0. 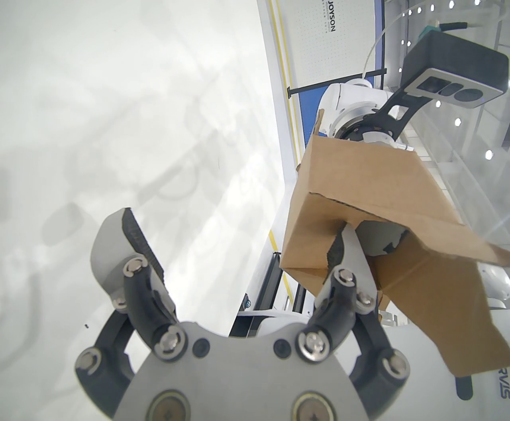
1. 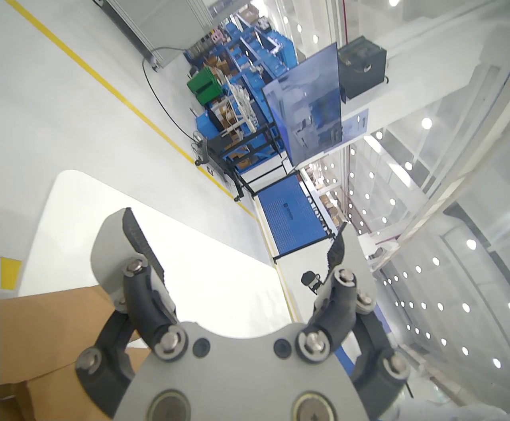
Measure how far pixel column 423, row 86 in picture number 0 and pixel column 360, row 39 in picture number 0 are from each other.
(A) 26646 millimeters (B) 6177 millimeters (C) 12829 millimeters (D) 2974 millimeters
(D)
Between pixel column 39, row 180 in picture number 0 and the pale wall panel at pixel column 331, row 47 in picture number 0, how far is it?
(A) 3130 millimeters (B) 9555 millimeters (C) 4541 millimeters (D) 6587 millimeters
(A)
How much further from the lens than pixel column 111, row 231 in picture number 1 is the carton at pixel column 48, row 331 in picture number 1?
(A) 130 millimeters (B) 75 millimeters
(B)
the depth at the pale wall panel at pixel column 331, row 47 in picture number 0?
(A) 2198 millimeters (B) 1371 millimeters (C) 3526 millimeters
(A)
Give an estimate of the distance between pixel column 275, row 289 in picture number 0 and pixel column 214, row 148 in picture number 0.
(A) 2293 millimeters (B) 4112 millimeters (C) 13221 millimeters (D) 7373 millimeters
(A)
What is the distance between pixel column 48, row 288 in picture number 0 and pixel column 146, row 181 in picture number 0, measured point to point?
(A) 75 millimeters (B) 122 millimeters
(B)
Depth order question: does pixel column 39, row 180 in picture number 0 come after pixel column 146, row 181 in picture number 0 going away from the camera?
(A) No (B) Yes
(A)
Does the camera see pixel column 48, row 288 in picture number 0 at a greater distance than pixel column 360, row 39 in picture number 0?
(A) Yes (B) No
(B)
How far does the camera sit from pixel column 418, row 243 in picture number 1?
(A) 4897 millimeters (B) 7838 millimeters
(A)
